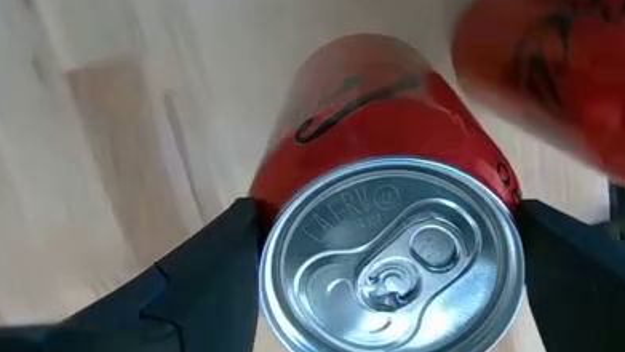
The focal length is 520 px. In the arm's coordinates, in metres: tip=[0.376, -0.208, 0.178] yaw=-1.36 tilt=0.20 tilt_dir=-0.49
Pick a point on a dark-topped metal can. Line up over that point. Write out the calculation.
Dark-topped metal can: at (384, 186)
Where the gripper would land: (405, 219)
Gap right in the picture ≈ -0.007 m
Gap up in the picture ≈ 0.011 m
Picture right, in the arm's axes = (cos(yaw), sin(yaw)) = (cos(-1.36), sin(-1.36)) = (0.209, -0.978)
Picture up, in the arm's axes = (-sin(yaw), cos(yaw)) = (0.978, 0.209)
Move = gap right × picture right + gap up × picture up = -0.007 × (0.209, -0.978) + 0.011 × (0.978, 0.209) = (0.009, 0.009) m
New position = tip + move = (0.376, -0.208) + (0.009, 0.009) = (0.385, -0.199) m
Length of the move = √(0.009² + 0.009²) = 0.013 m
Already lined up (within 0.02 m)? 0.013 < 0.02, so yes
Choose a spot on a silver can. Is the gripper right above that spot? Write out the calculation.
Silver can: at (392, 288)
Where the gripper would land: (405, 219)
Gap right in the picture ≈ -0.004 m
Gap up in the picture ≈ -0.011 m
Picture right, in the arm's axes = (cos(yaw), sin(yaw)) = (cos(-1.36), sin(-1.36)) = (0.209, -0.978)
Picture up, in the arm's axes = (-sin(yaw), cos(yaw)) = (0.978, 0.209)
Move = gap right × picture right + gap up × picture up = -0.004 × (0.209, -0.978) + (-0.011) × (0.978, 0.209) = (-0.012, 0.002) m
New position = tip + move = (0.376, -0.208) + (-0.012, 0.002) = (0.364, -0.206) m
Length of the move = √((-0.012)² + 0.002²) = 0.012 m
Lined up (within 0.02 m)? 0.012 < 0.02, so yes
